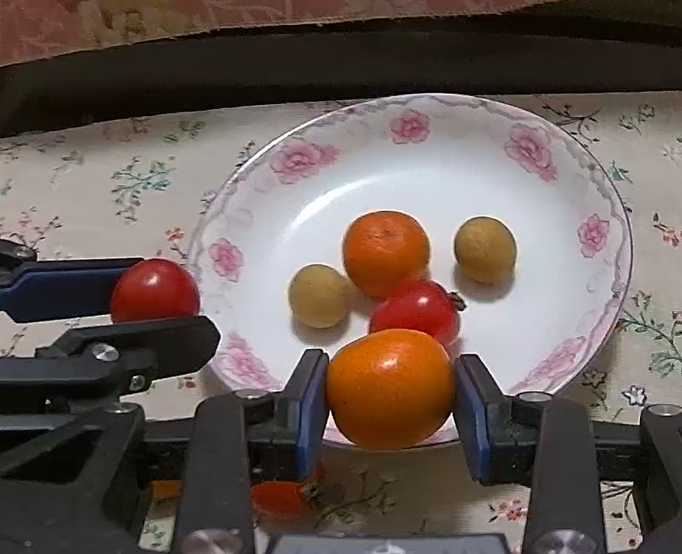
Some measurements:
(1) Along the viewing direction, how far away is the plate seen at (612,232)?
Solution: From where the picture was taken, the plate seen at (612,232) is about 219 millimeters away.
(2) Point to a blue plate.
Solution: No blue plate in view, so I can't say.
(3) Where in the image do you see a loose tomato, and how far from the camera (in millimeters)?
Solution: (285,495), 197 millimeters
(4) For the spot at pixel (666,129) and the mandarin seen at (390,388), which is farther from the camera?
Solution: Comparing how far the spot at pixel (666,129) and the mandarin seen at (390,388) are from the camera, the farther is the spot at pixel (666,129).
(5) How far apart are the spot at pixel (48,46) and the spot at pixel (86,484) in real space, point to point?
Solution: The distance from the spot at pixel (48,46) to the spot at pixel (86,484) is 400 millimeters.
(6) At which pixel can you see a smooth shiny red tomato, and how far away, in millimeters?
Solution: (414,309), 218 millimeters
